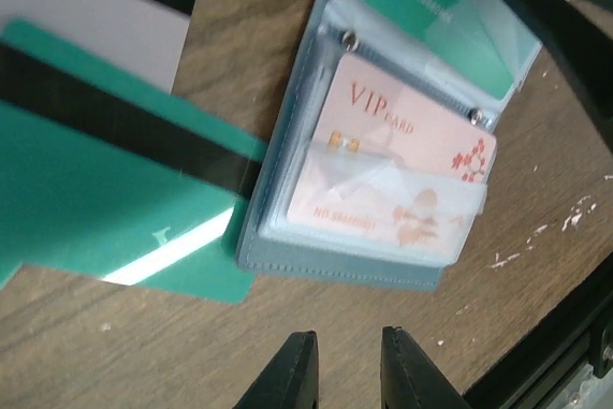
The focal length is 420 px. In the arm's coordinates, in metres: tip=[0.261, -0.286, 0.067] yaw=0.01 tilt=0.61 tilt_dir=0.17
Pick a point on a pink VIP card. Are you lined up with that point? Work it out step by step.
Pink VIP card: at (373, 113)
Where the gripper would land if it went straight down: (258, 265)
Error right in the picture ≈ 0.040 m
Error up in the picture ≈ 0.046 m
Picture right, in the arm's axes = (cos(yaw), sin(yaw)) = (cos(0.01), sin(0.01)) = (1.000, 0.010)
Picture up, in the arm's axes = (-sin(yaw), cos(yaw)) = (-0.010, 1.000)
Move = error right × picture right + error up × picture up = 0.040 × (1.000, 0.010) + 0.046 × (-0.010, 1.000) = (0.040, 0.046) m
Target = tip + move = (0.261, -0.286) + (0.040, 0.046) = (0.301, -0.240) m
Length of the move = √(0.040² + 0.046²) = 0.061 m
Lined up (within 0.02 m)? 0.061 ≥ 0.02, so no
